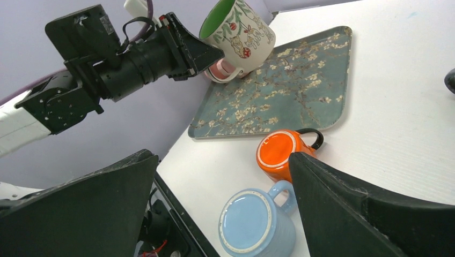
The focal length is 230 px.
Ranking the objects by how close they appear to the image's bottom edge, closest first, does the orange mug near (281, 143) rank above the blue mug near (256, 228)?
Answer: No
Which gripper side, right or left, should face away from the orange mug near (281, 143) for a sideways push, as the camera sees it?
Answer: Left
